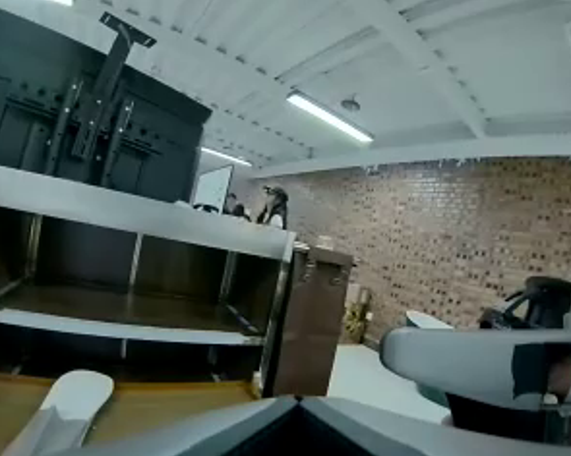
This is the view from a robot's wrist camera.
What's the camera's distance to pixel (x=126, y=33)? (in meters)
about 1.01 m
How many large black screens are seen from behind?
One
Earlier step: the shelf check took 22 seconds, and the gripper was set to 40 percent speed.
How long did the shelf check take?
The shelf check took 22 seconds.
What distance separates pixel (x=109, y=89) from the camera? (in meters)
about 1.00 m
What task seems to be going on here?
Possibly handling items near a shelf
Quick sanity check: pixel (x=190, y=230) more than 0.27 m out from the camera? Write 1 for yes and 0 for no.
1
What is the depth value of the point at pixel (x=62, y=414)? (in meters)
about 0.38 m
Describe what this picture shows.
A tilted view of a room with a white ceiling and a brick wall, with dark open shelving and the back of a large black screen on the left, and pale gripper parts at the edges.
